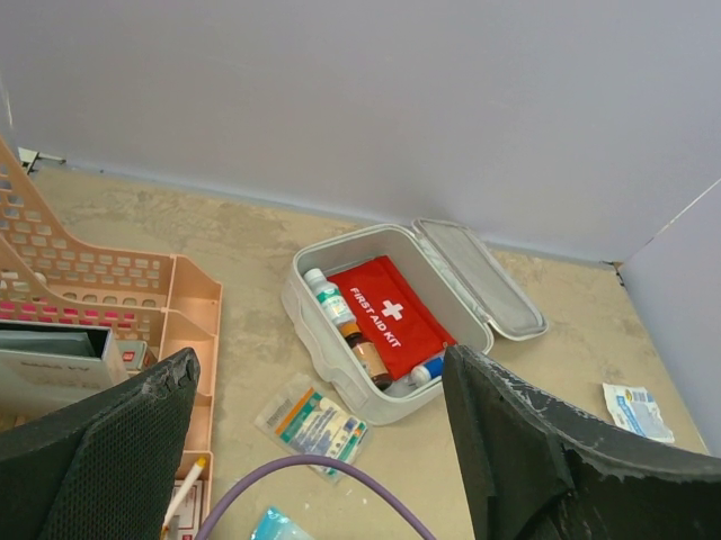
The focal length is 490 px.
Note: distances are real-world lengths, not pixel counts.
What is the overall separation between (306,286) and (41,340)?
38.4 cm

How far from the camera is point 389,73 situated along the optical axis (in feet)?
2.292

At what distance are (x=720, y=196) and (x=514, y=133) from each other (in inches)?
17.82

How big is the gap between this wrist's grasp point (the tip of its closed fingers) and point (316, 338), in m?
0.491

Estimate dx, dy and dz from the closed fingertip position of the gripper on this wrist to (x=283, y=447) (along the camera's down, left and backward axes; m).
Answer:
(0.187, 0.084, -0.431)

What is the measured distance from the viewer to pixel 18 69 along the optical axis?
2.102ft

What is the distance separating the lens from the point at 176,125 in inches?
28.65

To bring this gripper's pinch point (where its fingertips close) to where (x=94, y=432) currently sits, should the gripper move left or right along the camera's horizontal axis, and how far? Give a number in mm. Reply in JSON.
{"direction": "left", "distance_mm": 39}

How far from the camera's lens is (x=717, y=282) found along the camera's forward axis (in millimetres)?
895

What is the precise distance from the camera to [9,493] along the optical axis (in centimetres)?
6.5

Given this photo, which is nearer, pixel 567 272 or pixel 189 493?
pixel 189 493

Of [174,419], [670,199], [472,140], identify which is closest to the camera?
[174,419]

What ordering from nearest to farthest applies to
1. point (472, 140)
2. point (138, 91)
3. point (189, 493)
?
point (189, 493), point (138, 91), point (472, 140)

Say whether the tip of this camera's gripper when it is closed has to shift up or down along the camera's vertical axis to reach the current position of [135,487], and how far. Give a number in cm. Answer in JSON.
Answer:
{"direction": "down", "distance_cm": 2.1}

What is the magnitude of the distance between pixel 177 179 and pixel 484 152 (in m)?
0.514

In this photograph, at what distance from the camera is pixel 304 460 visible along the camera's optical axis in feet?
1.848

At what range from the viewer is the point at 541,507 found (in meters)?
0.087

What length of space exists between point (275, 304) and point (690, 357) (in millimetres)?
793

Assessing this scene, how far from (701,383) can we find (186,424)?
103.1cm

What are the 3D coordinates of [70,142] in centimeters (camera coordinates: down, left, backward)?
(-19.5, 44.5, -73.1)

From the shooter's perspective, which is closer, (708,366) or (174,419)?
(174,419)

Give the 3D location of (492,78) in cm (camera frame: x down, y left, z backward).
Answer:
(-28.4, -19.5, -71.9)

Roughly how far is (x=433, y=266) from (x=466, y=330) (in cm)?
11.0

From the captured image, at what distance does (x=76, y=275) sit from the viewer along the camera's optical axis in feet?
1.940

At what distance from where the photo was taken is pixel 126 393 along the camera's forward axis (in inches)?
4.06

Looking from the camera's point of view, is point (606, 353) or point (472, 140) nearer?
point (472, 140)

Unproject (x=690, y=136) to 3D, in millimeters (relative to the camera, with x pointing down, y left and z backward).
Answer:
(-231, -571, -840)
